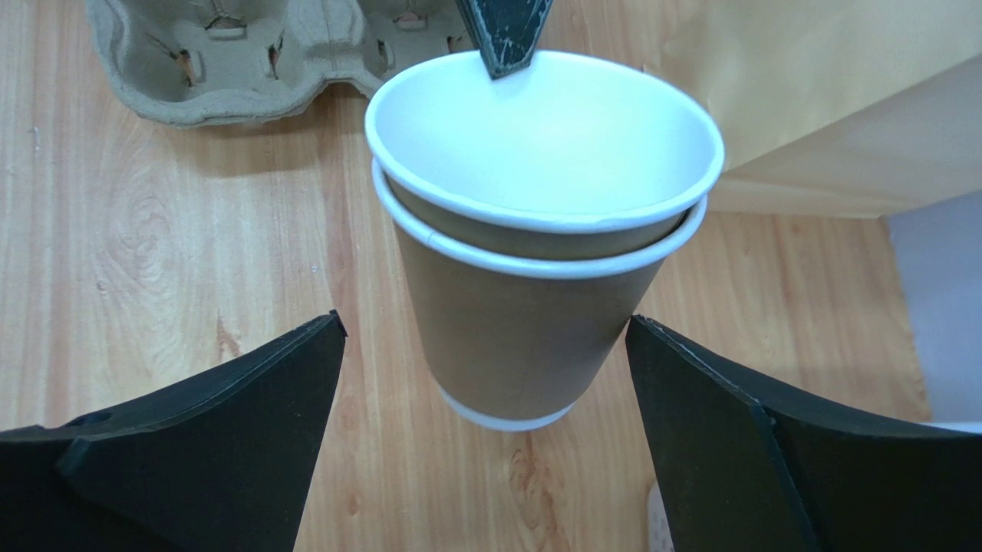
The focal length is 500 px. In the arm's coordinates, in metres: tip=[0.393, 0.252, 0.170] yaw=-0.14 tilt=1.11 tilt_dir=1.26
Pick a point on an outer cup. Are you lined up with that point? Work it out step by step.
Outer cup: pixel (519, 317)
Where the gripper would land if lowered straight down: (482, 331)
Error right in the image ≈ -0.002 m
Error up in the image ≈ 0.000 m
Image right, in the arm's axes = (cos(yaw), sin(yaw)) = (cos(-0.14), sin(-0.14)) = (0.990, -0.140)
Image up, in the arm's axes = (-sin(yaw), cos(yaw)) = (0.140, 0.990)
Move = error right × image right + error up × image up = -0.002 × (0.990, -0.140) + 0.000 × (0.140, 0.990) = (-0.002, 0.000) m
Target = tip + move = (0.393, 0.252) + (-0.002, 0.000) = (0.391, 0.252) m
Distance to move = √((-0.002)² + 0.000²) = 0.002 m
Lined up (within 0.02 m)? 0.002 < 0.02, so yes
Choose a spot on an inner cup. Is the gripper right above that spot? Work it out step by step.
Inner cup: pixel (568, 148)
Where the gripper would land if lowered straight down: (482, 331)
Error right in the image ≈ 0.027 m
Error up in the image ≈ 0.059 m
Image right, in the arm's axes = (cos(yaw), sin(yaw)) = (cos(-0.14), sin(-0.14)) = (0.990, -0.140)
Image up, in the arm's axes = (-sin(yaw), cos(yaw)) = (0.140, 0.990)
Move = error right × image right + error up × image up = 0.027 × (0.990, -0.140) + 0.059 × (0.140, 0.990) = (0.035, 0.055) m
Target = tip + move = (0.393, 0.252) + (0.035, 0.055) = (0.428, 0.307) m
Distance to move = √(0.035² + 0.055²) = 0.065 m
Lined up (within 0.02 m)? 0.065 ≥ 0.02, so no
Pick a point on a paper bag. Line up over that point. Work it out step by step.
Paper bag: pixel (833, 81)
Where the gripper would land if lowered straight down: (482, 331)
Error right in the image ≈ 0.169 m
Error up in the image ≈ 0.118 m
Image right, in the arm's axes = (cos(yaw), sin(yaw)) = (cos(-0.14), sin(-0.14)) = (0.990, -0.140)
Image up, in the arm's axes = (-sin(yaw), cos(yaw)) = (0.140, 0.990)
Move = error right × image right + error up × image up = 0.169 × (0.990, -0.140) + 0.118 × (0.140, 0.990) = (0.184, 0.093) m
Target = tip + move = (0.393, 0.252) + (0.184, 0.093) = (0.577, 0.345) m
Distance to move = √(0.184² + 0.093²) = 0.206 m
Already lined up (within 0.02 m)? 0.206 ≥ 0.02, so no
